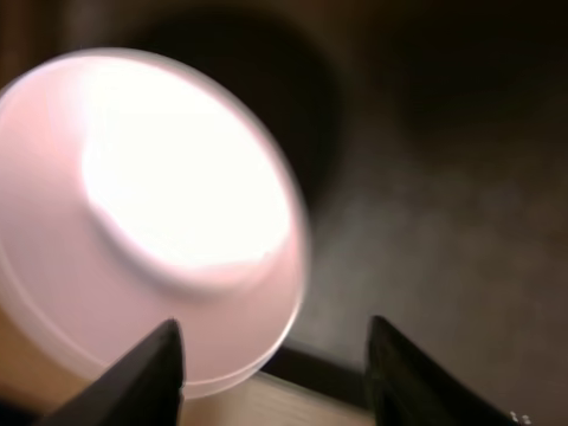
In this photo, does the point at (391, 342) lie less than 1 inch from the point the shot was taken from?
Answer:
No
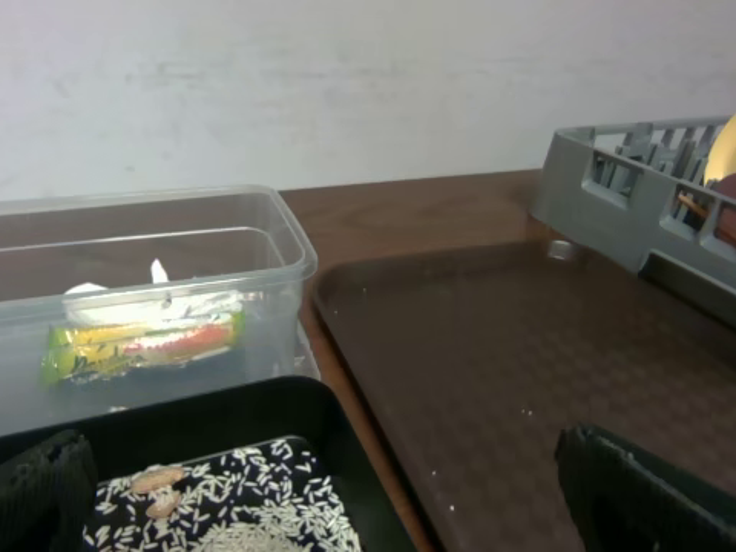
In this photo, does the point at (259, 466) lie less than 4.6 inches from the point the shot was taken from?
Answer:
No
